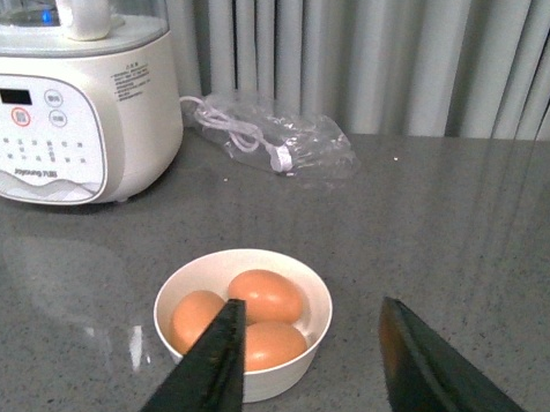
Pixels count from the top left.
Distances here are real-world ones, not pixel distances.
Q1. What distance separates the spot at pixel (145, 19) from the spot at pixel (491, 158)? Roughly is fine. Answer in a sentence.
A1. I get 48cm.

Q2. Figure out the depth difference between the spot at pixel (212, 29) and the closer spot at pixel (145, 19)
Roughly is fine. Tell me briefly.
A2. 11cm.

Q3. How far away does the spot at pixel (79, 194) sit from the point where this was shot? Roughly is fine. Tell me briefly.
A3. Depth: 45cm.

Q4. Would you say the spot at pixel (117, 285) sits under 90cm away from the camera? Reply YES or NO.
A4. YES

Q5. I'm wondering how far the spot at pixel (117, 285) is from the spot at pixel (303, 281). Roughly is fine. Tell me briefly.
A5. Roughly 16cm in a straight line.

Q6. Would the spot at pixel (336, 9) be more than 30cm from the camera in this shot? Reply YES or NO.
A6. YES

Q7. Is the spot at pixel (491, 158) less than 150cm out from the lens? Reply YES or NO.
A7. YES

